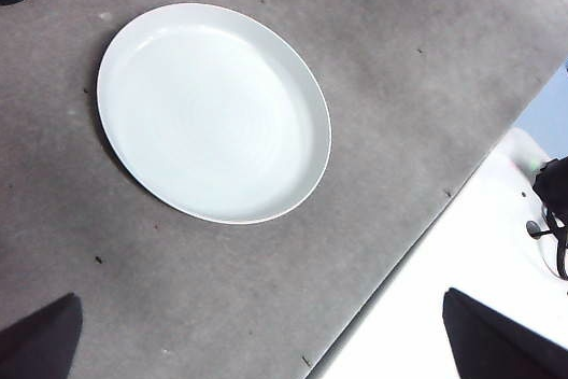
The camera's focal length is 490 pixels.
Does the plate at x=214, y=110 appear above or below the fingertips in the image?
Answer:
Above.
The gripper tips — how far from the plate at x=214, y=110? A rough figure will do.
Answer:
Roughly 28 cm.
